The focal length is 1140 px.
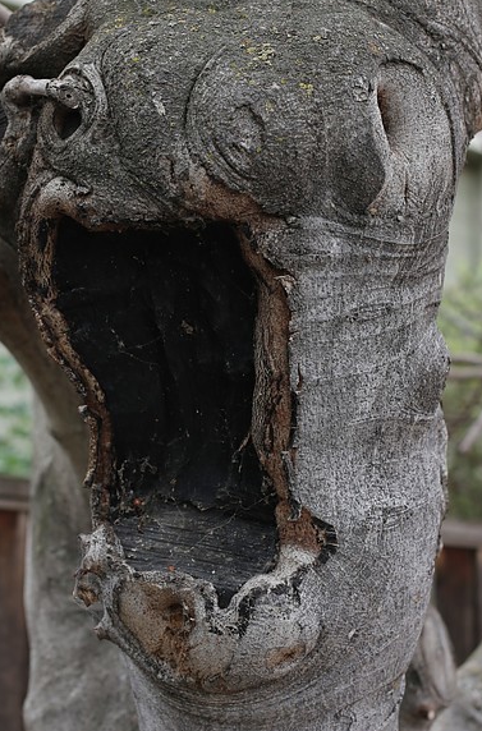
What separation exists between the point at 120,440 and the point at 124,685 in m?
0.62

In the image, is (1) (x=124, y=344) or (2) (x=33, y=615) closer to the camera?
(1) (x=124, y=344)

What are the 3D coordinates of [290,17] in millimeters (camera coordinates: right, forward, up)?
(45, 1007, 311)

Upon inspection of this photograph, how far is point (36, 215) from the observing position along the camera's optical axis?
1022mm

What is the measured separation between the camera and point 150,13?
1043 mm

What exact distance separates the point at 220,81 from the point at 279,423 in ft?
0.98

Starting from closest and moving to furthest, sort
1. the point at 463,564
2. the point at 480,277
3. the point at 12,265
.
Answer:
the point at 12,265 → the point at 463,564 → the point at 480,277

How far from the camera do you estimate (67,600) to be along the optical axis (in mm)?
1705

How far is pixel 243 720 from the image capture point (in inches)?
41.1

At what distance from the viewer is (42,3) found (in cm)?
116

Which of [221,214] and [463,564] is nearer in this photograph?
[221,214]

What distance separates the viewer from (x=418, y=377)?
1.06 meters

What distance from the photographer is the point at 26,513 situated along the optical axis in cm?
280

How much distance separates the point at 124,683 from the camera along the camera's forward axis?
1.63 metres

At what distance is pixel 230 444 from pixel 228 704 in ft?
0.79

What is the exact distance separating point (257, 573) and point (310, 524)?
63mm

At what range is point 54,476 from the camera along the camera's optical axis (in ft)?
5.72

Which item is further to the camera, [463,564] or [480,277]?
[480,277]

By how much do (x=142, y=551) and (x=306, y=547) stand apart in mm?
154

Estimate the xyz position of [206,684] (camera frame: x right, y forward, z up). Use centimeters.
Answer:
(-3, 99, -27)

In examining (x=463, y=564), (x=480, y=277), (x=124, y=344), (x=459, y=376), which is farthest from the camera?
(x=480, y=277)

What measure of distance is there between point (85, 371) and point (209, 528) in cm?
19

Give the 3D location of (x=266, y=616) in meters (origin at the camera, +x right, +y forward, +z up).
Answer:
(0.02, 0.96, -0.21)
